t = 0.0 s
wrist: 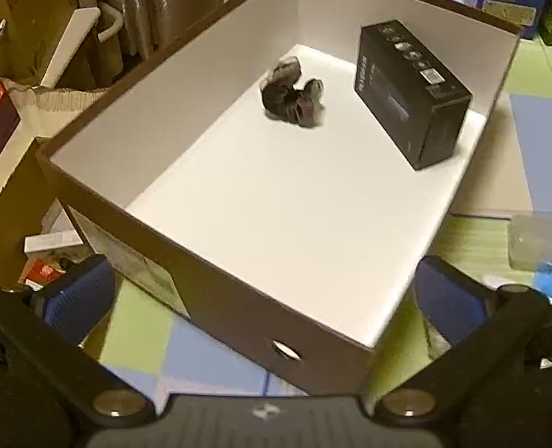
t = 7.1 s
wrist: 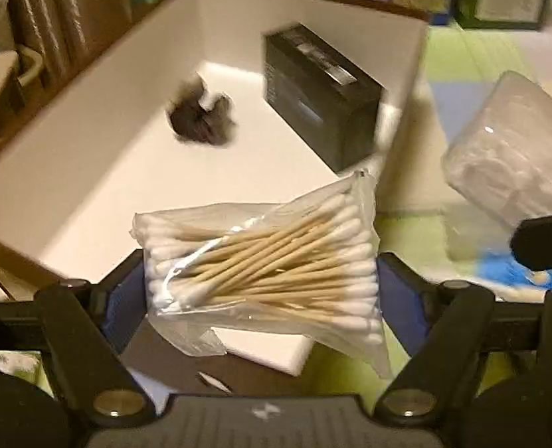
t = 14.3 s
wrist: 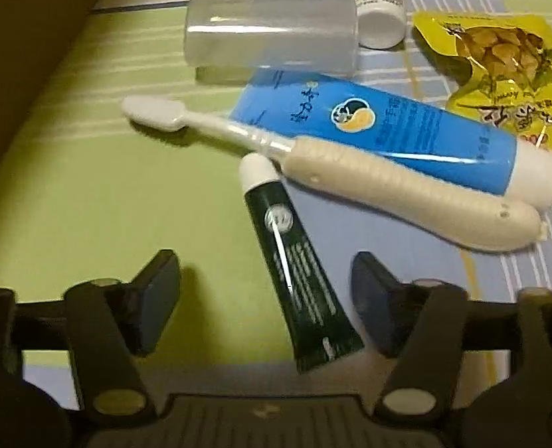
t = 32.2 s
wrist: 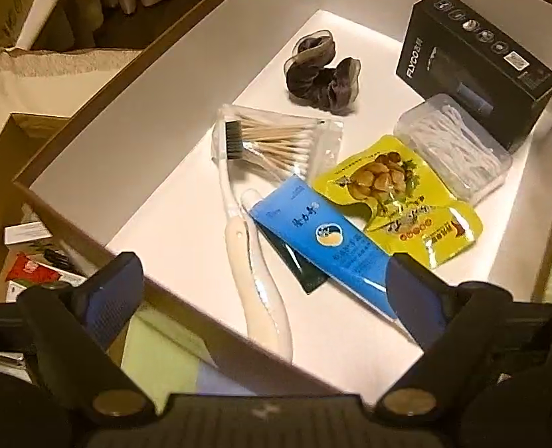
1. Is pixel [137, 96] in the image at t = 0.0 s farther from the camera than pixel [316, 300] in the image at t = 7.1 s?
yes
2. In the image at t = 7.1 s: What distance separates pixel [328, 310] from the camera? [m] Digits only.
0.136
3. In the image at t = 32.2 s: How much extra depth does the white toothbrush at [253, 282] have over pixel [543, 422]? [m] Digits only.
0.267
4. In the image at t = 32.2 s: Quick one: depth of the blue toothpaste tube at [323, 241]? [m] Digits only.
0.317
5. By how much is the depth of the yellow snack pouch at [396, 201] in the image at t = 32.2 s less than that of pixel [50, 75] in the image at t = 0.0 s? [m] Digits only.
0.730
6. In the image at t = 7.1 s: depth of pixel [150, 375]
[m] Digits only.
0.305
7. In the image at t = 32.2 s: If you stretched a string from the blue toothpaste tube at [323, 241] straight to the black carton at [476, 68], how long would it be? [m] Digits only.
0.173
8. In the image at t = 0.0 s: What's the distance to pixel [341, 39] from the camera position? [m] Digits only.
0.508
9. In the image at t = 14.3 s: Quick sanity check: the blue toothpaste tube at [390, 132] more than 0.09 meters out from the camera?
yes
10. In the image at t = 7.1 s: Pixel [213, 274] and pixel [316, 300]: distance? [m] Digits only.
0.029
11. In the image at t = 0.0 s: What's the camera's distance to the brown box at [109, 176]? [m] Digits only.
0.375
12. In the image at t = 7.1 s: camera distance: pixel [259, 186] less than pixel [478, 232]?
no
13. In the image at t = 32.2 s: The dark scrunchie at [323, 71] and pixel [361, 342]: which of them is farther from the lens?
dark scrunchie at [323, 71]
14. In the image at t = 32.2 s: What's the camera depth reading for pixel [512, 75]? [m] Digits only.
0.313
